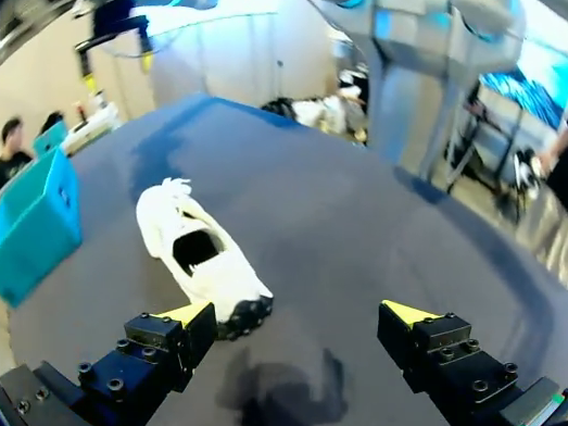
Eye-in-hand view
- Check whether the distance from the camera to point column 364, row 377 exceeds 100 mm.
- yes
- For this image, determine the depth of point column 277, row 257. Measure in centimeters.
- ~31.9 cm
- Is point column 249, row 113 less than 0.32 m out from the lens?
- no
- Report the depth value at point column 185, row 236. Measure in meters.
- ~0.245 m
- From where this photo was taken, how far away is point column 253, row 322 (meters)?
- ~0.228 m
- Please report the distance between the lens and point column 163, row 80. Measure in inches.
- ~65.1 in
